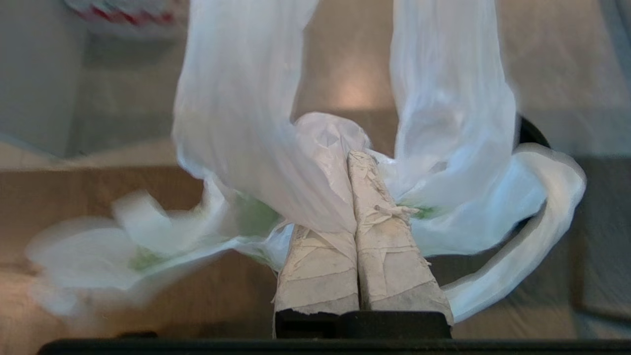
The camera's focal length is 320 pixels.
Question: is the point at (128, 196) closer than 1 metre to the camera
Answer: Yes.

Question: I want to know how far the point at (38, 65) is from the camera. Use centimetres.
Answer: 70.0

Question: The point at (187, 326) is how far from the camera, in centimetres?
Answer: 68.9

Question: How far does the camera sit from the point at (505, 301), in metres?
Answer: 0.738

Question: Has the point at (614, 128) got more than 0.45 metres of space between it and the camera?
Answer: Yes.

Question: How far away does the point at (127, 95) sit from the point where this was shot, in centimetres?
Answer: 84.7

